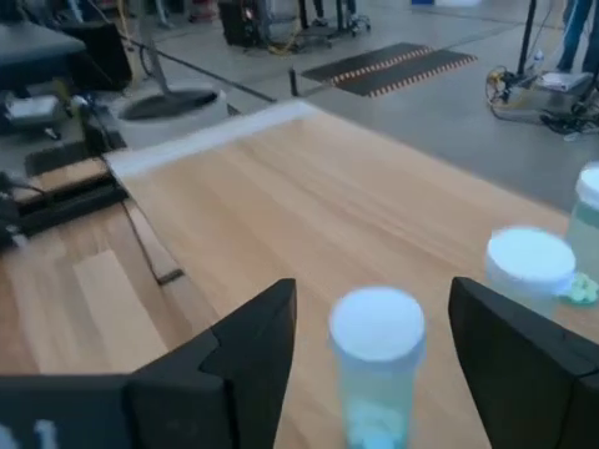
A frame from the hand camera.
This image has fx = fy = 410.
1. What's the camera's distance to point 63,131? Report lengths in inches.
~126.5 inches.
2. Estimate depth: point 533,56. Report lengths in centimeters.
~301.0 centimeters.
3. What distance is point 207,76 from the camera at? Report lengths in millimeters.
~3974 millimeters.
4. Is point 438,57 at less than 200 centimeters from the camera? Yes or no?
No.
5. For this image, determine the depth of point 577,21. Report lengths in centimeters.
~252.5 centimeters.
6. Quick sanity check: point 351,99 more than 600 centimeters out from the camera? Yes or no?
No.
